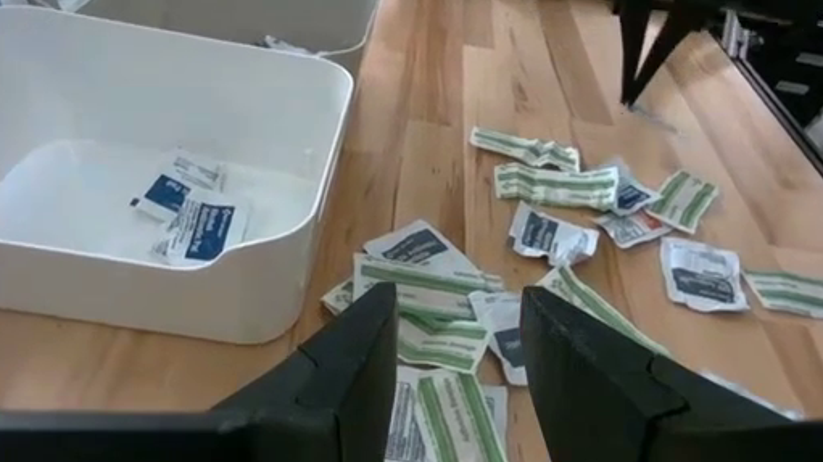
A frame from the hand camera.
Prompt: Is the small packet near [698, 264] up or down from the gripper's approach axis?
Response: In the gripper's frame, pointing straight at the small packet near [698, 264] requires the gripper to move down.

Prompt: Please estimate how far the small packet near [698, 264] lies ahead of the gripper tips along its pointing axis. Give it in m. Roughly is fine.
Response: 0.21 metres more.

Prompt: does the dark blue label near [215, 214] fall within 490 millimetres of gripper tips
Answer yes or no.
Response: Yes.

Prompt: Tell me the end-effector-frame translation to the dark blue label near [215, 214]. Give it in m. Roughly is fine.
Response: Go 0.12 metres to the left, 0.04 metres down and 0.17 metres forward.

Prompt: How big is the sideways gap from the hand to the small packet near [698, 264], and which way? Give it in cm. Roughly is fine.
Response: Close to 17 centimetres to the right.

